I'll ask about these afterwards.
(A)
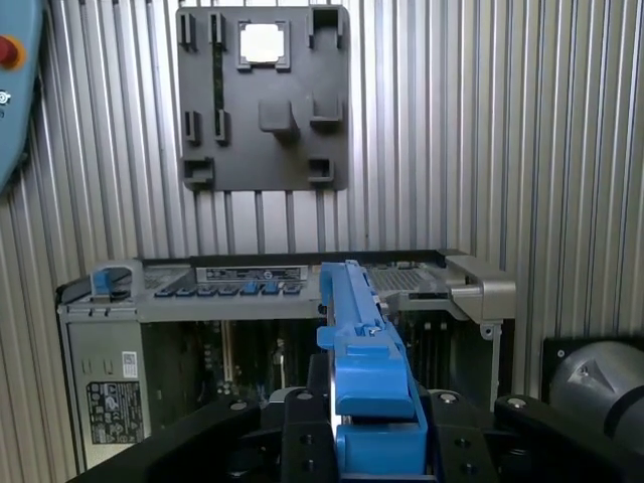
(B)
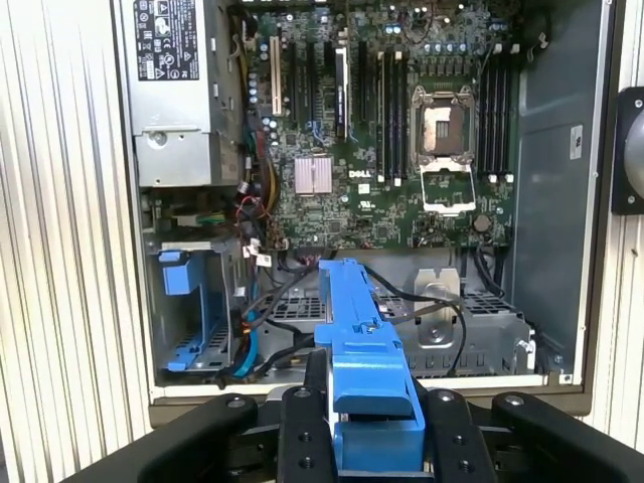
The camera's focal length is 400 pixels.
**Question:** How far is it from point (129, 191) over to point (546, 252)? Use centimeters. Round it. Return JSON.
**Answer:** {"result_cm": 42}

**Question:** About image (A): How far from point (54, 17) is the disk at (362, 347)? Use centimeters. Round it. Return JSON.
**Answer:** {"result_cm": 58}

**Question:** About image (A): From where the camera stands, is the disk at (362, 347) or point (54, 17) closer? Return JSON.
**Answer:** {"result": "disk at (362, 347)"}

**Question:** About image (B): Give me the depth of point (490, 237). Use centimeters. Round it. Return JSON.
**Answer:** {"result_cm": 51}

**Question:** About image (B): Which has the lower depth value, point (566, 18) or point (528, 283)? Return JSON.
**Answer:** {"result": "point (566, 18)"}

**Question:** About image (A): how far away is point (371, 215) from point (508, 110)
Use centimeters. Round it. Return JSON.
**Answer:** {"result_cm": 22}

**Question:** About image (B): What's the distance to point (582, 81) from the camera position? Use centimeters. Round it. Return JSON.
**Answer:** {"result_cm": 36}

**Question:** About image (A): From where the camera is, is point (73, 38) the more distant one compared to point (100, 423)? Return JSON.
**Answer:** {"result": true}

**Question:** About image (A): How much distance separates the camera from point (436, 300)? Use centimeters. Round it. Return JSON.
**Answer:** {"result_cm": 37}

